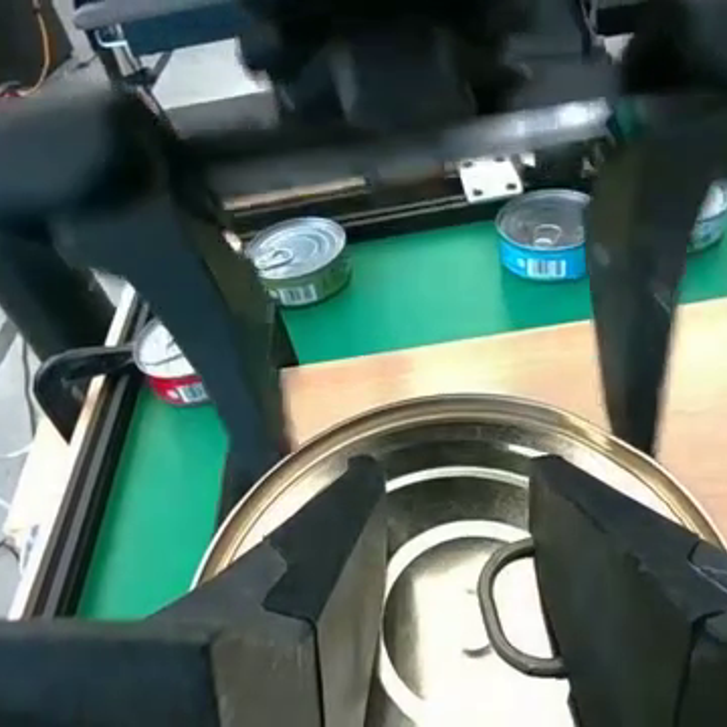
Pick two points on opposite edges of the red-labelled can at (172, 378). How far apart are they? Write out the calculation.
True size ≈ 5.6 cm
Endpoints: (141, 333), (190, 404)
Size in pixels = √((190 − 141)² + (404 − 333)²) = 86 px
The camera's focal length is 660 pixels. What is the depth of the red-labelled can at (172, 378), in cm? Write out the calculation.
Depth = focal length × true size ÷ size in pixels = 660 × 5.6 ÷ 86 = 43.0 cm
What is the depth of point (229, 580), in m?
0.065
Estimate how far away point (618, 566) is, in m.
0.072
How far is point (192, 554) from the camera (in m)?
0.345
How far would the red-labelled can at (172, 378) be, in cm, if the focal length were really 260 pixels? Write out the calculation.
Depth = focal length × true size ÷ size in pixels = 260 × 5.6 ÷ 86 = 16.9 cm
